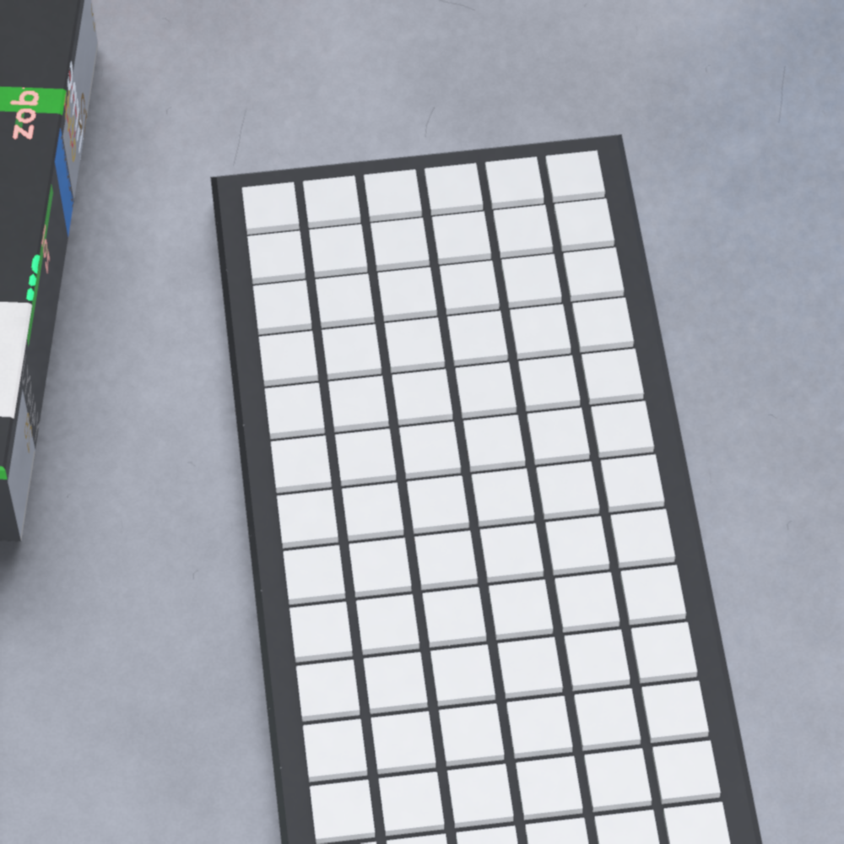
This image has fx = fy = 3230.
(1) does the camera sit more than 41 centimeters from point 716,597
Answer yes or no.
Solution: yes
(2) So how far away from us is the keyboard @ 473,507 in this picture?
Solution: The keyboard @ 473,507 lies at roughly 93.6 centimeters from the camera.
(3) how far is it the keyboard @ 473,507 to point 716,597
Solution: The straight-line distance between the keyboard @ 473,507 and point 716,597 is 7.5 centimeters.
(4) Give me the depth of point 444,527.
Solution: Point 444,527 sits 93.1 centimeters from the camera.
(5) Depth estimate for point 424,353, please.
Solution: Looking through the camera, point 424,353 is about 96.3 centimeters away.
